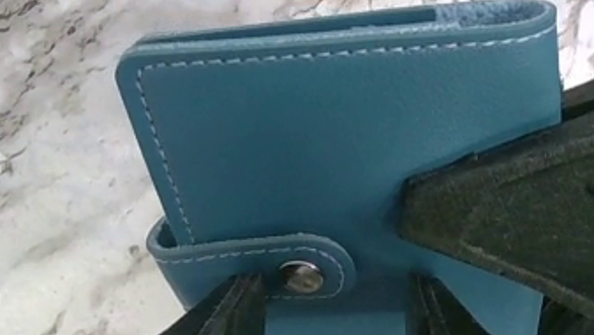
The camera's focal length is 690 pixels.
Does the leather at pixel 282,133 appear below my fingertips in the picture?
no
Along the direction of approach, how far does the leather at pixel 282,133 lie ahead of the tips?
roughly 1.3 cm
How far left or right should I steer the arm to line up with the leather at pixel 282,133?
left: 0.9 cm
